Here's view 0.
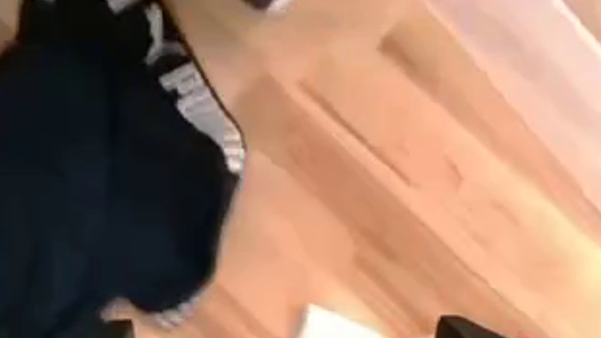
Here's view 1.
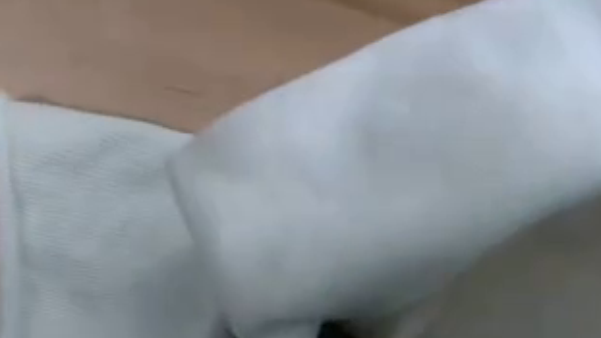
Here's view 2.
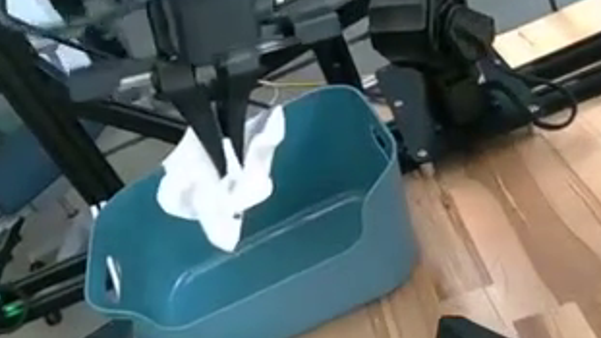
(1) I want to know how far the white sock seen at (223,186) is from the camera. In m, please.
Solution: 0.421 m
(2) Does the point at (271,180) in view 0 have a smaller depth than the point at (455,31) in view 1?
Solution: No
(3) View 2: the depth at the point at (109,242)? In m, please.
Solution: 0.566 m
